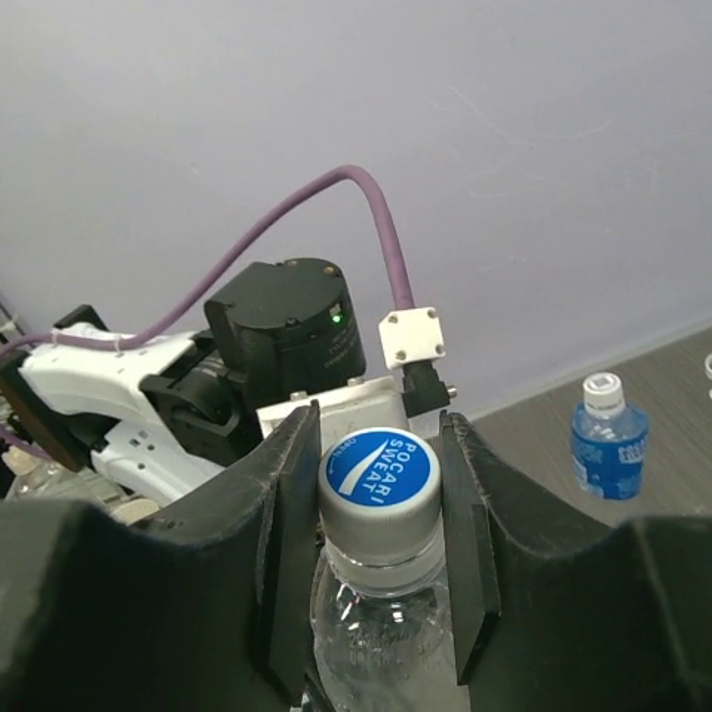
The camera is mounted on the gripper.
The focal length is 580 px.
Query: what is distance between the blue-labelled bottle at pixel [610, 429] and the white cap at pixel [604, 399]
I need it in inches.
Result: 1.0 in
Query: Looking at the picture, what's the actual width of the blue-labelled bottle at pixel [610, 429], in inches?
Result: 2.3 in
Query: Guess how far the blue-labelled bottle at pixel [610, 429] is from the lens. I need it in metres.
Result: 0.459 m
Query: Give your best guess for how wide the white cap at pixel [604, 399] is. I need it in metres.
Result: 0.028 m
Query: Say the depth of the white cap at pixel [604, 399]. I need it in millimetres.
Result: 457 mm
